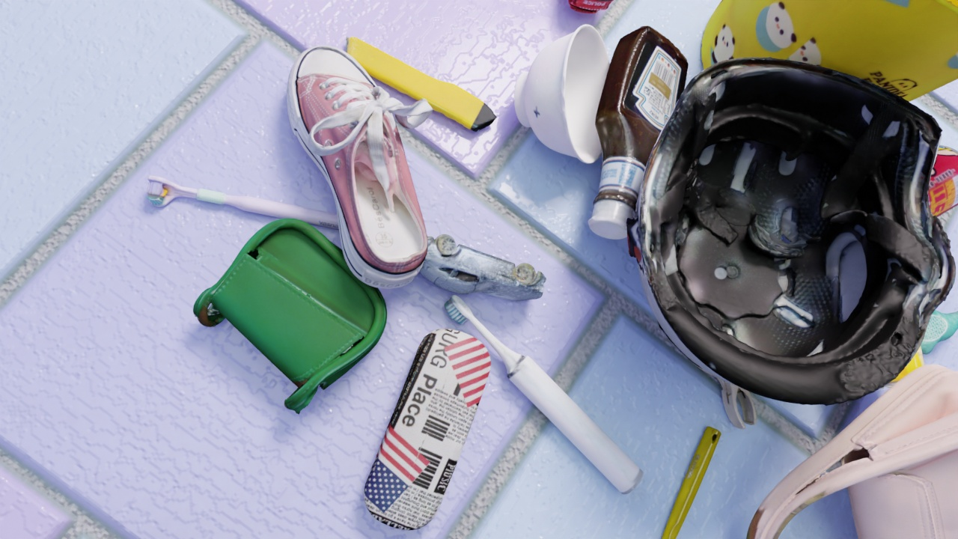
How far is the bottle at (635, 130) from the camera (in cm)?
61.4
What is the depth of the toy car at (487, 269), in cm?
58.2
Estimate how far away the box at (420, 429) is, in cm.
55.7
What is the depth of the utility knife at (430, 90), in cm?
63.1
